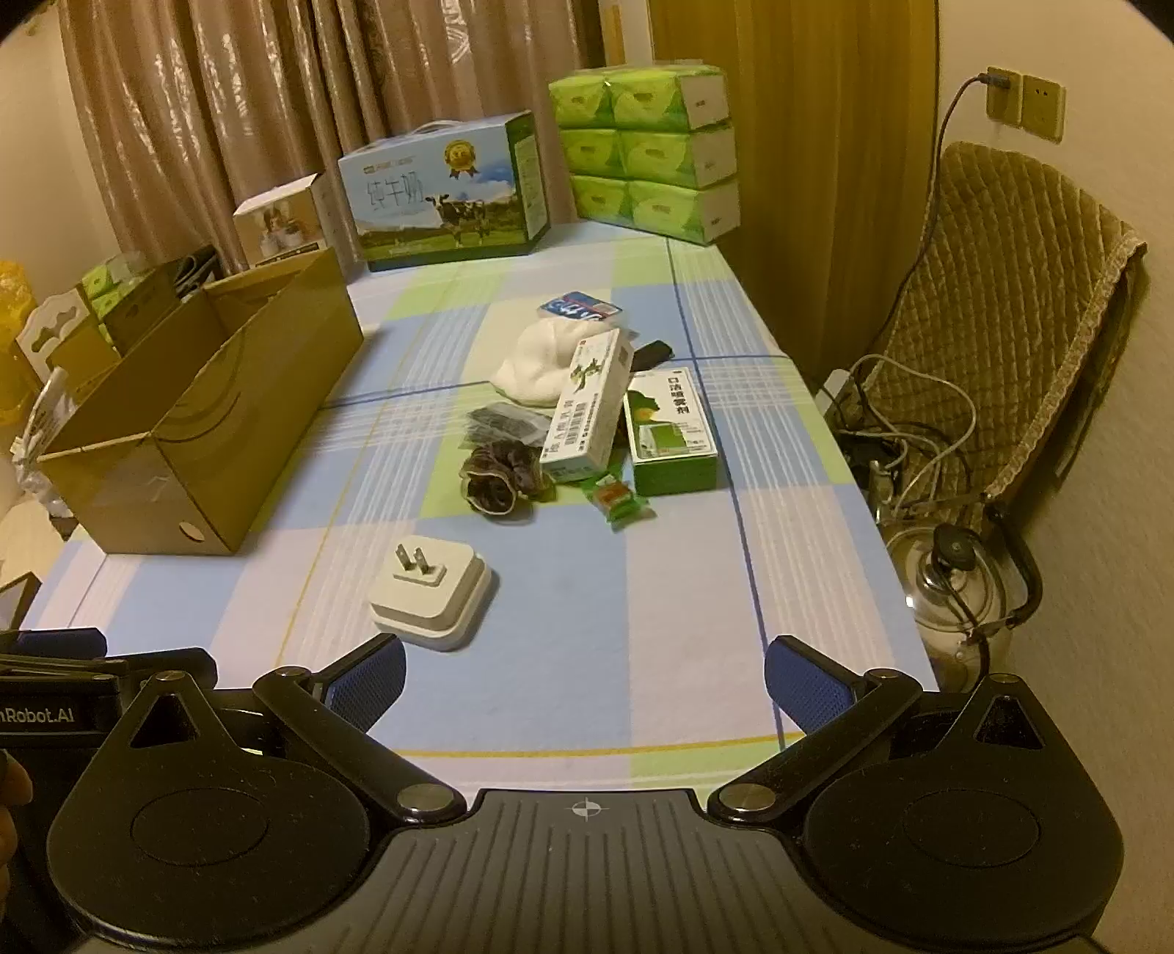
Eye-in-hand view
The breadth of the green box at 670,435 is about 58 millimeters.
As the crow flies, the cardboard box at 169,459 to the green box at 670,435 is 359 millimeters.
